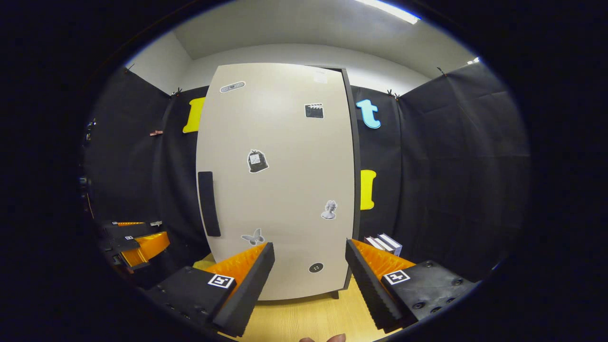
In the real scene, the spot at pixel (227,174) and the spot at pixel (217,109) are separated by 17.1 centimetres, point to point.
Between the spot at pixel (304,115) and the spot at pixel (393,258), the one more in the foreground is the spot at pixel (393,258).
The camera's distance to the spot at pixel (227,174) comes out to 28.0 centimetres.
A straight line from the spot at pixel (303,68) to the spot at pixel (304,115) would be 16.6 centimetres long.
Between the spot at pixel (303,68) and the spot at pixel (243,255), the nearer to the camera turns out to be the spot at pixel (243,255).
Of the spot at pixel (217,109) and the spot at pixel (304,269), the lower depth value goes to the spot at pixel (217,109).
